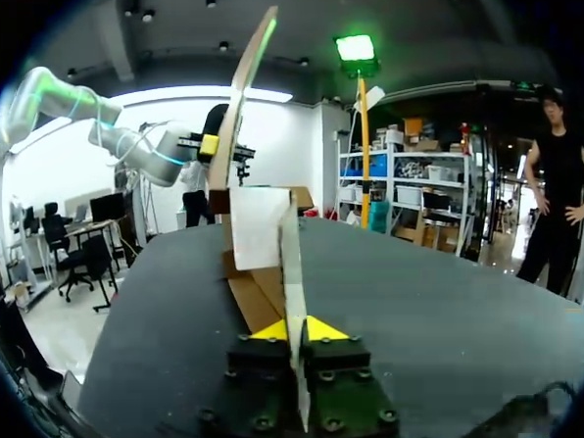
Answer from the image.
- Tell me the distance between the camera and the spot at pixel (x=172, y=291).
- 26.4 cm
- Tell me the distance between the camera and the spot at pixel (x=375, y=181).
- 307.3 cm
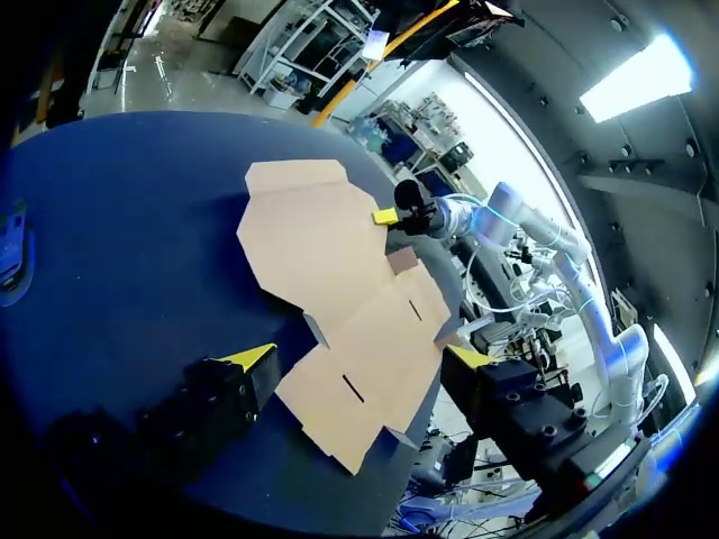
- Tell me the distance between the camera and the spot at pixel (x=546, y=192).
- 360.4 cm
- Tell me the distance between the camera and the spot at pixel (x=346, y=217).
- 35.0 cm
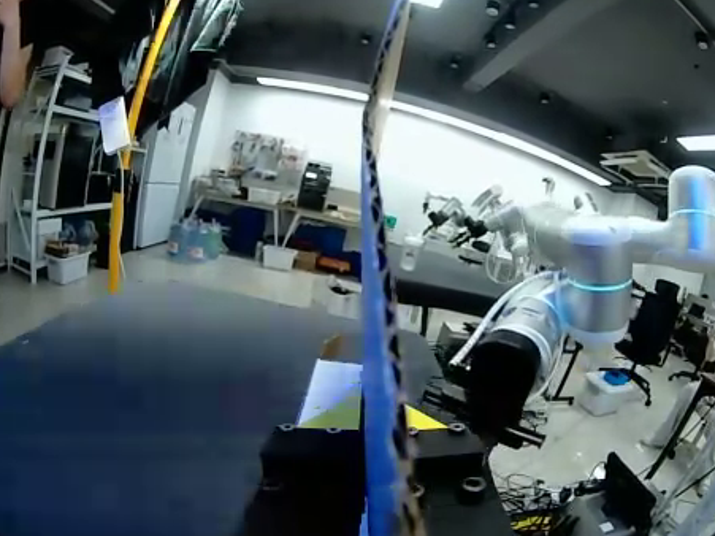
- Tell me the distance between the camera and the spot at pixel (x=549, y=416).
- 179.1 cm
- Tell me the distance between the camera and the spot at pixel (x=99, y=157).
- 265.9 cm
